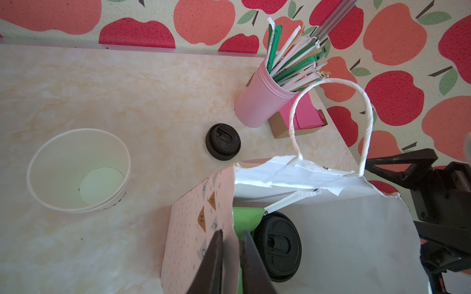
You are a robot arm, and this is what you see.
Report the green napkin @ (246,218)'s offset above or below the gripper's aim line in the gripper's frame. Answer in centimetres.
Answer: In gripper coordinates, the vertical correction needed to align with the green napkin @ (246,218) is 9.9 cm down.
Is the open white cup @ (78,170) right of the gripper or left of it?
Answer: I'm going with left.
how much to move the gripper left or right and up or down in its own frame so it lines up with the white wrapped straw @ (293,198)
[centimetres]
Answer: Move 8.0 cm to the right and 7.0 cm down.
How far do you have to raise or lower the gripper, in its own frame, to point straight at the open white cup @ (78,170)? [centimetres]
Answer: In the end effector's frame, the vertical correction needed to align with the open white cup @ (78,170) is 5.3 cm down.
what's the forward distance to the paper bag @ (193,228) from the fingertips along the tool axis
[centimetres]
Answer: Looks like 3.7 cm.
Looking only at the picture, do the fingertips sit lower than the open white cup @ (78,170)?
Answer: Yes.
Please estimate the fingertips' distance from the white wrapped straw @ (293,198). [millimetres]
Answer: That's about 146 mm.
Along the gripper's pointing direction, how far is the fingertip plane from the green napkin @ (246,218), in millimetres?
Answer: Around 95 mm to go.
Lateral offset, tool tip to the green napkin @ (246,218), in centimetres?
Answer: It comes to 1.9 cm to the right.
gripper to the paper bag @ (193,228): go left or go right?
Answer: Going by the photo, left.
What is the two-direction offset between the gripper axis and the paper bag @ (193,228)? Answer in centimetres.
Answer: To line the gripper up with the paper bag @ (193,228) in its own frame, it should move 3.5 cm to the left and 4.1 cm down.
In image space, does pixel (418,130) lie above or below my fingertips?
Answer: In the picture, pixel (418,130) is above the fingertips.
